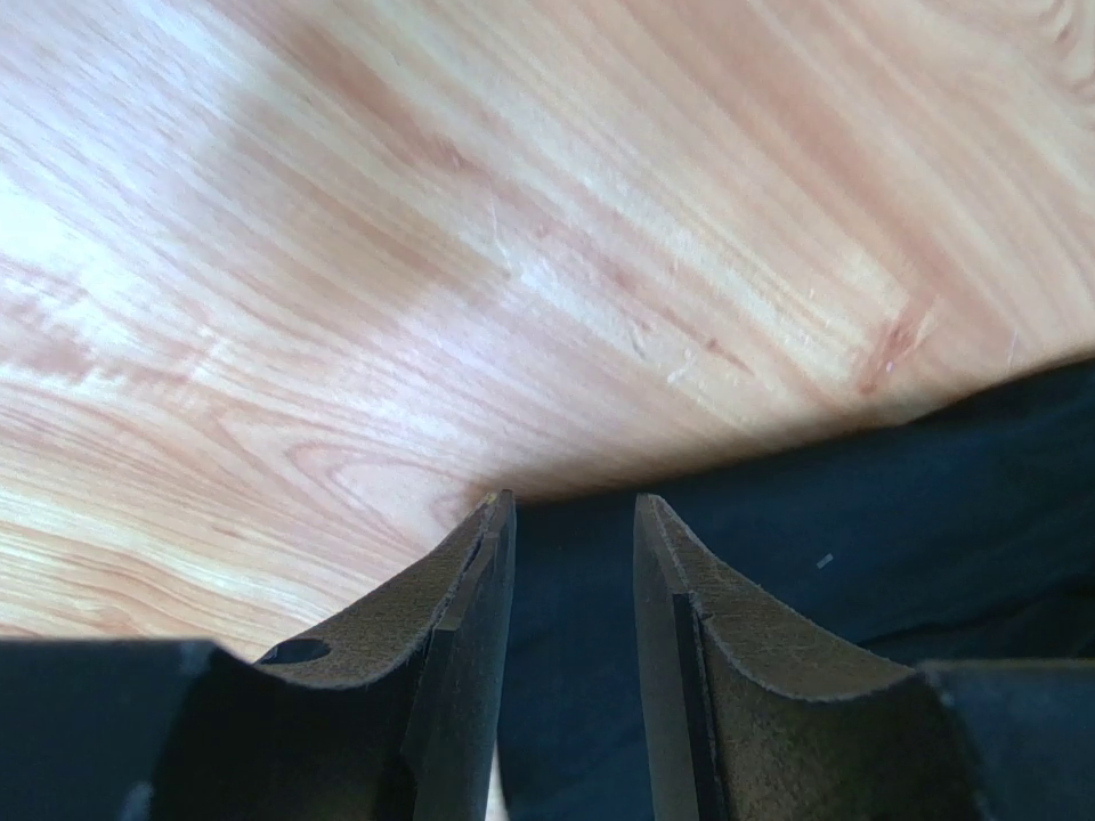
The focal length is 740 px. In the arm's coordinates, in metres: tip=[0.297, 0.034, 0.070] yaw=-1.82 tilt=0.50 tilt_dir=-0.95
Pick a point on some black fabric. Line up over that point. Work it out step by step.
Black fabric: at (1051, 522)
Going straight down, the gripper lands at: (498, 382)
Gap right in the image ≈ 0.240 m
Gap up in the image ≈ -0.104 m
Image right, in the arm's axes = (cos(yaw), sin(yaw)) = (cos(-1.82), sin(-1.82)) = (-0.247, -0.969)
Image up, in the arm's axes = (-sin(yaw), cos(yaw)) = (0.969, -0.247)
Move = gap right × image right + gap up × image up = 0.240 × (-0.247, -0.969) + (-0.104) × (0.969, -0.247) = (-0.160, -0.207) m
Goal = tip + move = (0.297, 0.034) + (-0.160, -0.207) = (0.137, -0.173) m
Distance to move = √((-0.160)² + (-0.207)²) = 0.262 m
Lined up already (within 0.02 m)? 0.262 ≥ 0.02, so no
